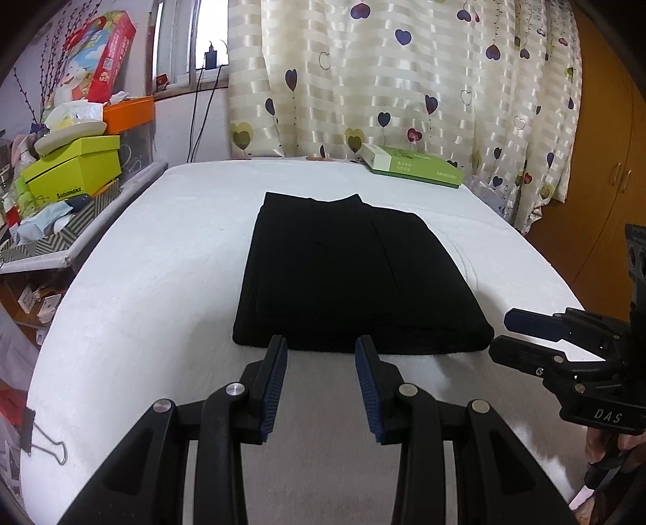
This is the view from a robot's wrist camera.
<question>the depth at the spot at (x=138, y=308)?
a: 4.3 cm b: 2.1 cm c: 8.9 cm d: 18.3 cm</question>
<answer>d</answer>
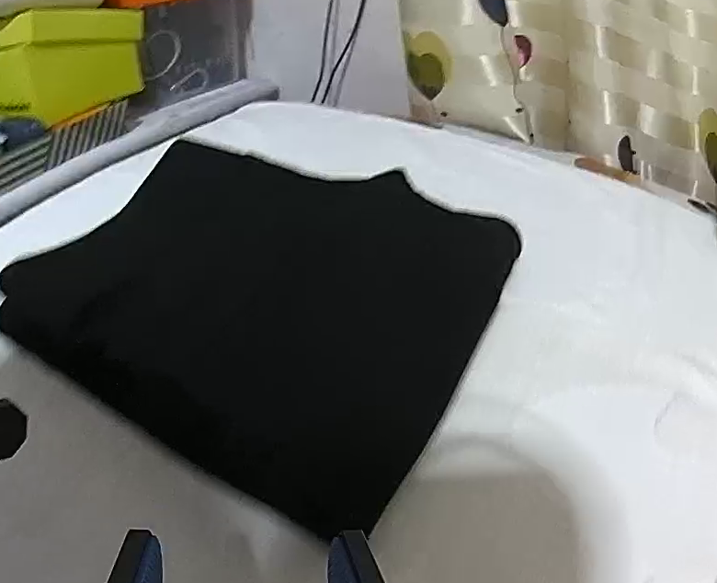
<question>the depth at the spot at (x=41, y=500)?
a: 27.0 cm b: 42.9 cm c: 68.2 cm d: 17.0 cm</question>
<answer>d</answer>
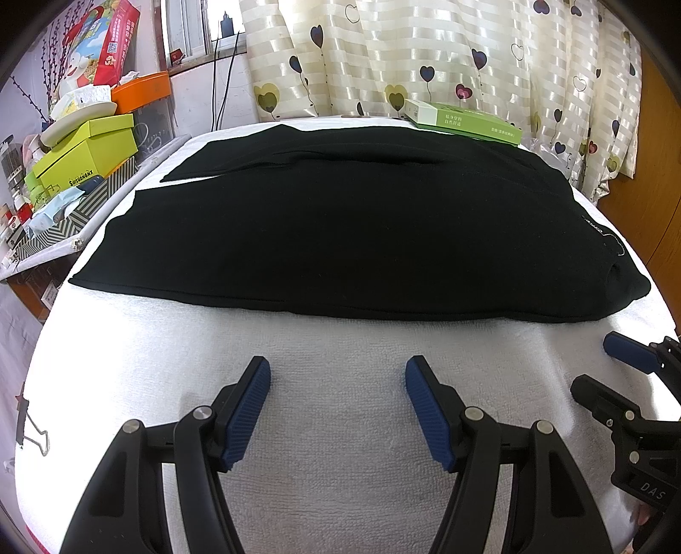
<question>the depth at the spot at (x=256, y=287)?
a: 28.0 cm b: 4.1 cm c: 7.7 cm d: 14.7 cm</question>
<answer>d</answer>
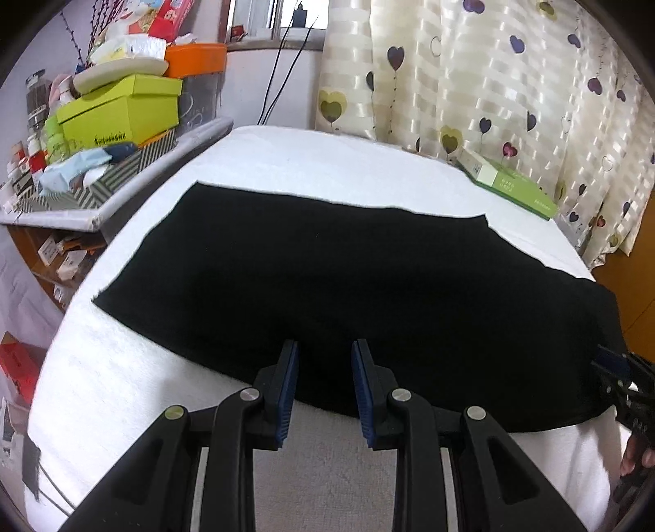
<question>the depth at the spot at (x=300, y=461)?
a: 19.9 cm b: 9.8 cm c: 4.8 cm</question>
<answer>b</answer>
